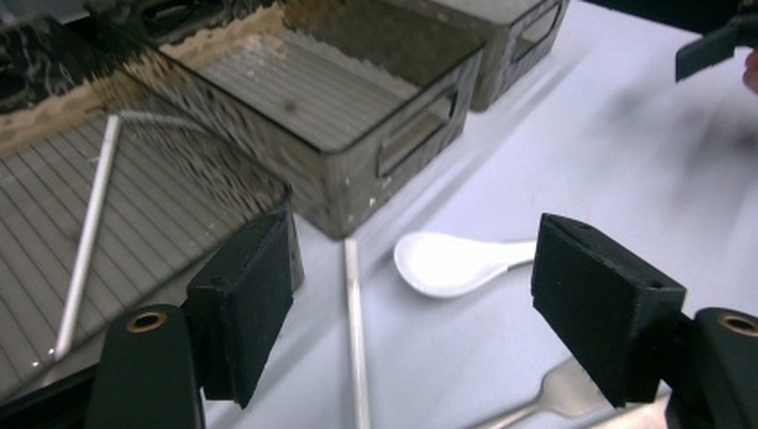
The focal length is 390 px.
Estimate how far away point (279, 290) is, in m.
0.092
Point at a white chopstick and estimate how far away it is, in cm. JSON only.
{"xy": [356, 329], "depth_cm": 21.3}
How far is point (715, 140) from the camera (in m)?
0.320
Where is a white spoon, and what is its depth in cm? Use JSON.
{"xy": [454, 263], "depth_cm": 23.4}
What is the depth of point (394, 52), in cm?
32.4
